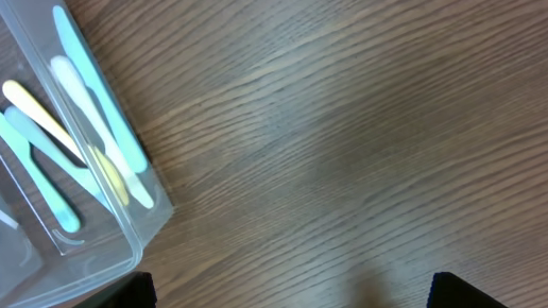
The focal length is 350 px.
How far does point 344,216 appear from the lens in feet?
1.16

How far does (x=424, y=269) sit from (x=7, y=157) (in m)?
0.47

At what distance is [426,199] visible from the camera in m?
0.34

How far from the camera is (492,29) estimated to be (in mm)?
298

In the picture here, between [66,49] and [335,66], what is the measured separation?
0.26 meters

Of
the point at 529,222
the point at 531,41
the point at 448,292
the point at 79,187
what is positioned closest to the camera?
the point at 448,292

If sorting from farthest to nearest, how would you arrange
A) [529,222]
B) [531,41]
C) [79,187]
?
[79,187], [529,222], [531,41]

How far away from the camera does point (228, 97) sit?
1.132 feet

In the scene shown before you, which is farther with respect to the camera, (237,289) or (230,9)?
(237,289)

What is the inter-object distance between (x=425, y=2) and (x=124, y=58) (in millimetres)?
289

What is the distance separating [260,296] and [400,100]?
0.860 ft

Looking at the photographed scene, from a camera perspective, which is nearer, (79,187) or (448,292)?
(448,292)

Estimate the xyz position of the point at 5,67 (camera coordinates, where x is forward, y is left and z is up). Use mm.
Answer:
(370, 280, 90)

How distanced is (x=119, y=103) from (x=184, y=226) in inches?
5.81

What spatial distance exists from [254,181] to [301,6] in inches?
6.84

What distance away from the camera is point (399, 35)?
31.0 centimetres

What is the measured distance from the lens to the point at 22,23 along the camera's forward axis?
267 millimetres

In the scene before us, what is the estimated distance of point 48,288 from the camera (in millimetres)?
328

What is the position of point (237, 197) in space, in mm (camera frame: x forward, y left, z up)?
(367, 38, -46)

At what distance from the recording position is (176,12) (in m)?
0.34

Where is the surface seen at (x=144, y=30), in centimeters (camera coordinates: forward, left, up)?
(34.3, 12.5, 12.0)

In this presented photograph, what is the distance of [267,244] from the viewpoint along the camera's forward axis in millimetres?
374

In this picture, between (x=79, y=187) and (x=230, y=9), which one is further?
(x=79, y=187)
